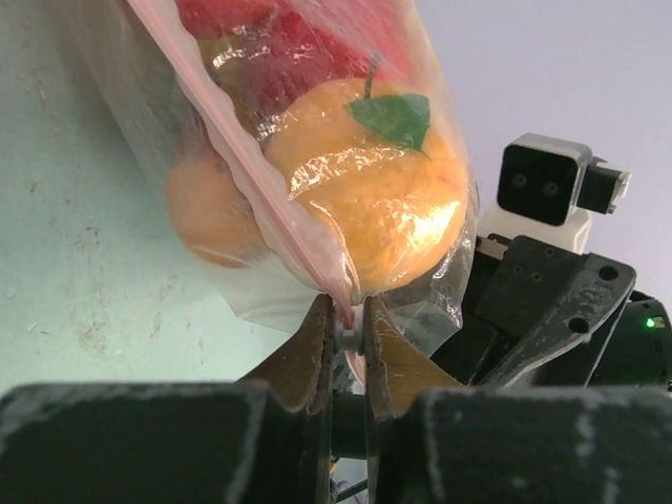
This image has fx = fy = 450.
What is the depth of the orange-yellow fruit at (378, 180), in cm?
15.0
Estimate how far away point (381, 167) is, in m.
0.145
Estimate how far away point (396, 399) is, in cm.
7.1
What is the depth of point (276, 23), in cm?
13.9
